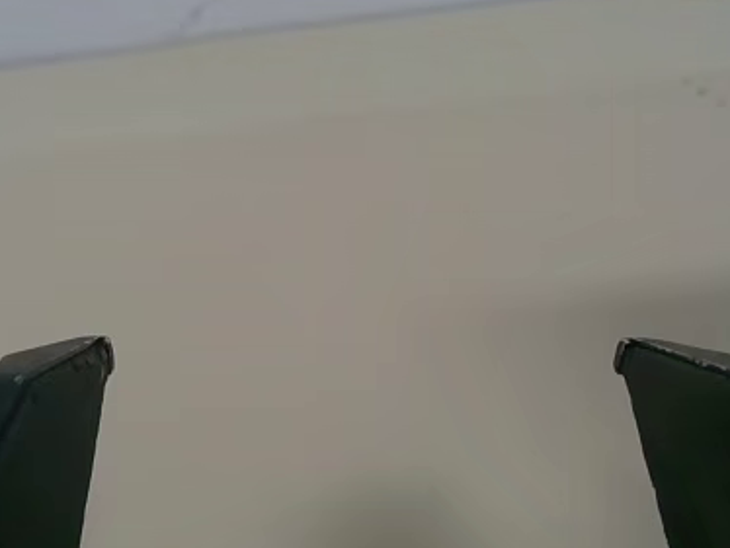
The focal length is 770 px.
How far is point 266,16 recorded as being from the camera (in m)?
0.476

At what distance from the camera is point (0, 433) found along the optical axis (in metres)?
0.065

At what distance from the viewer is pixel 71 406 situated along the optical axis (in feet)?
0.269

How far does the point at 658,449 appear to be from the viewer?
9.5cm

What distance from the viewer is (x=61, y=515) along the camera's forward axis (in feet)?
0.256

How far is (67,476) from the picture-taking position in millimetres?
79

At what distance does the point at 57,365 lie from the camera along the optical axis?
7.9cm

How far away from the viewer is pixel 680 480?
89mm
